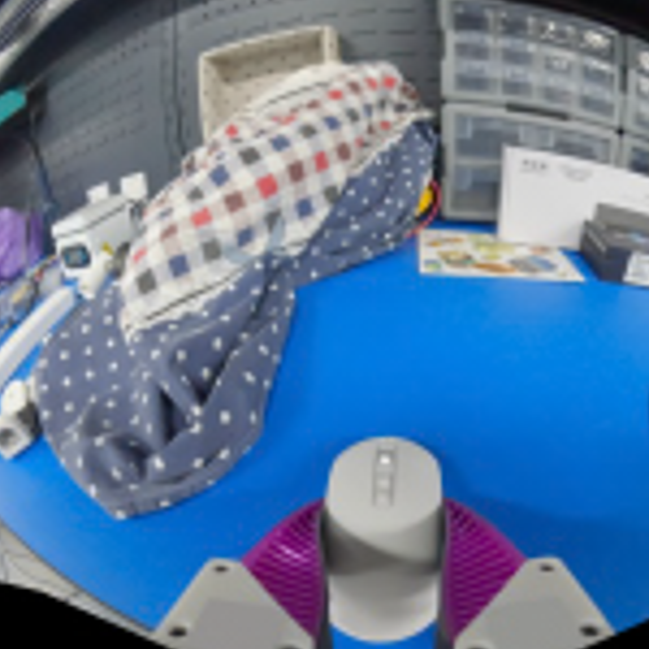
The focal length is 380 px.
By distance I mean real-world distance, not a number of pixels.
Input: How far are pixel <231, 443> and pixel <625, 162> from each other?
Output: 25 inches
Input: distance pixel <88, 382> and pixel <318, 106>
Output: 15 inches
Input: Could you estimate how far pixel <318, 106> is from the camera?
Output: 15 inches
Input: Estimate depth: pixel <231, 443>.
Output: 9 inches
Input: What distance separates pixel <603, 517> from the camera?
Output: 6 inches
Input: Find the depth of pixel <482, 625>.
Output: 2 inches
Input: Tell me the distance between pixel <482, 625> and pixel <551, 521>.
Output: 6 inches
